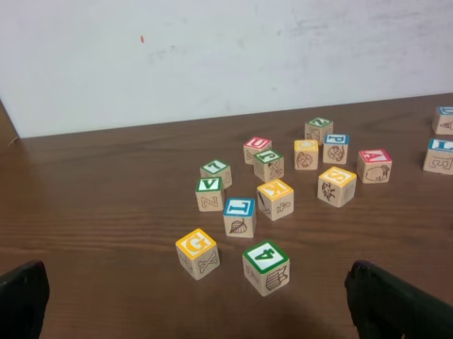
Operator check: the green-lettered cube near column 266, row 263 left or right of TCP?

right

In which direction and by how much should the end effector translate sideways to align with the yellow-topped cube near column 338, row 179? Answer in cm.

Estimate: 15.7 centimeters to the right.

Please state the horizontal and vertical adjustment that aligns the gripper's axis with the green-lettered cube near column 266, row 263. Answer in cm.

Shift 6.1 centimeters to the right and 11.3 centimeters down.

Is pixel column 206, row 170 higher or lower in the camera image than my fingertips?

Pixel column 206, row 170 is higher in the camera image.

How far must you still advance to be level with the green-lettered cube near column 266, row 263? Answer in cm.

12.7 centimeters ahead.

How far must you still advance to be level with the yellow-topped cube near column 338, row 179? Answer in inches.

The yellow-topped cube near column 338, row 179 is 8.9 inches ahead.

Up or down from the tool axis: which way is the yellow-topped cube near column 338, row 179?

In the tool frame, the vertical direction toward the yellow-topped cube near column 338, row 179 is down.

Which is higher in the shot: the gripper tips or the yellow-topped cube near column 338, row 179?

In the shot, the yellow-topped cube near column 338, row 179 appears higher than the gripper tips.

